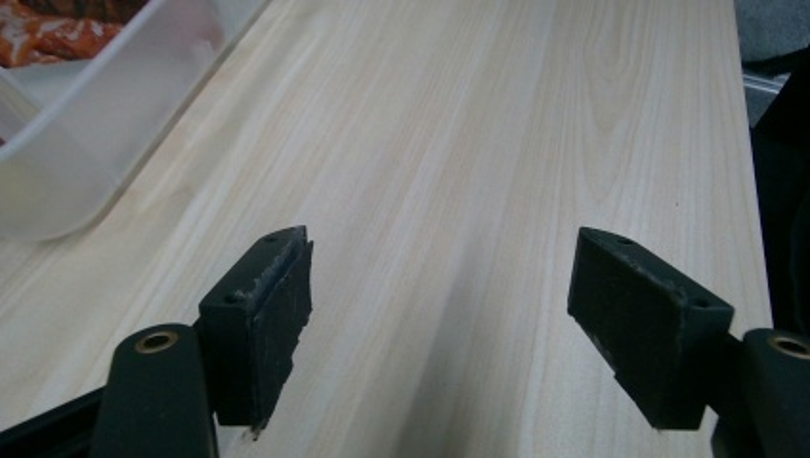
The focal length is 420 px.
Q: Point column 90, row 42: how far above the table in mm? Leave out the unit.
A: 18
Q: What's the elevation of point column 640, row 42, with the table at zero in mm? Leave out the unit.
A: 0
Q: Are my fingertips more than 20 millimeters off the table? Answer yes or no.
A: yes
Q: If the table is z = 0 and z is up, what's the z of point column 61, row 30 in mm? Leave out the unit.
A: 26
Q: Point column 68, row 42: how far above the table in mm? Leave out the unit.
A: 19
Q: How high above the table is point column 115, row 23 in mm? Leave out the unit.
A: 25
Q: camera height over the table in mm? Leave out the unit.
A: 148
